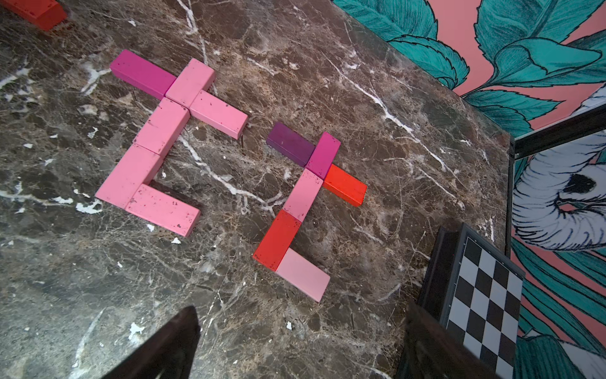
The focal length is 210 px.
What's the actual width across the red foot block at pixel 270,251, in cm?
Approx. 2.9 centimeters
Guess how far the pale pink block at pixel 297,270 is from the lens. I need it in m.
Approx. 0.241 meters
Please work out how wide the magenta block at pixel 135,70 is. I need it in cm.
Approx. 3.2 centimeters
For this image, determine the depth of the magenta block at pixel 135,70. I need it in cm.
Approx. 24.0 centimeters
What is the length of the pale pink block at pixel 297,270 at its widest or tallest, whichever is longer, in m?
Approx. 0.060 meters
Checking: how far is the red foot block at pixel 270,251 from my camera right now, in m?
Approx. 0.238 meters
